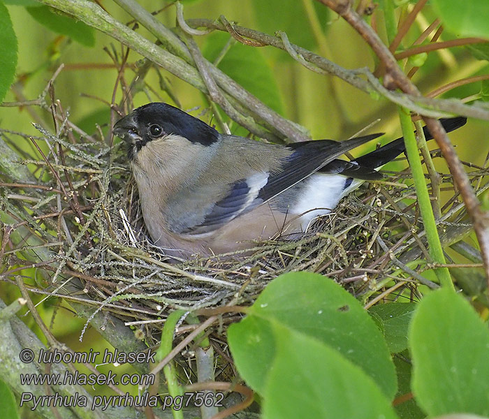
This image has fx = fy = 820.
Planning a pinch grasp: is the bird located at (236, 180) narrower than the 4 centimetres finger gap? Reply YES or NO. -> NO
Tell me how far into the scene the bird located at (236, 180) sits, measured from the camera. [cm] Number only. -> 35.7
